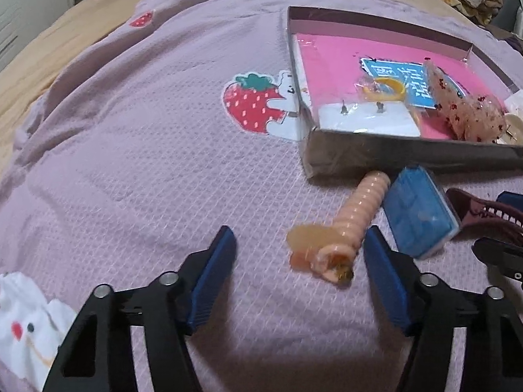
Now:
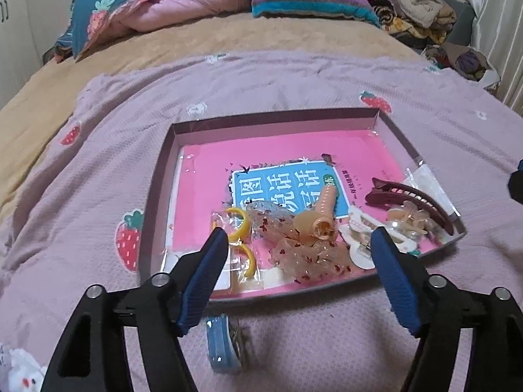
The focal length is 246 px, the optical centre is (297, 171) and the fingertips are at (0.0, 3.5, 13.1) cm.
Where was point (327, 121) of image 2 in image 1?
[432, 43]
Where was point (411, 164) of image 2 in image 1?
[505, 90]
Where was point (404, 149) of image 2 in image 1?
[498, 78]
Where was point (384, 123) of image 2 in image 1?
[477, 57]
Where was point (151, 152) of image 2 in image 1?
[259, 32]
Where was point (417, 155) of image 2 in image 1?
[511, 84]
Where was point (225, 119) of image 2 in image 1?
[346, 14]
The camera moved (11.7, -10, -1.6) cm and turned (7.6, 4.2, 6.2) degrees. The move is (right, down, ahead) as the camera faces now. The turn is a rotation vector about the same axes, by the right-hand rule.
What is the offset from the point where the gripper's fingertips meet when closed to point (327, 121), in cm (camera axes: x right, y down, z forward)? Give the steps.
Match in image 1: (432, 43)
Lens distortion: too large to triangulate
Estimated depth: about 34.6 cm
Right of the camera = (x - centre x) * depth / focal length = (327 - 297) * 34.6 / 246 = 4.2 cm
Down from the camera = (y - centre y) * depth / focal length = (121 - 171) * 34.6 / 246 = -7.0 cm
Offset = (right, down, depth) - fingertips = (4.2, -7.0, 34.6) - (0.0, 3.5, 13.1) = (4.2, -10.5, 21.5) cm
Between the fingers? no
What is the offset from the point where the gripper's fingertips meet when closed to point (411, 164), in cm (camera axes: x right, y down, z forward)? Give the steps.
Match in image 1: (505, 90)
Lens distortion: too large to triangulate
Estimated depth: about 29.0 cm
Right of the camera: about 14.5 cm
Down from the camera: about -0.8 cm
Offset = (right, down, depth) - fingertips = (14.5, -0.8, 29.0) - (0.0, 3.5, 13.1) = (14.5, -4.3, 15.9) cm
Between the fingers? no
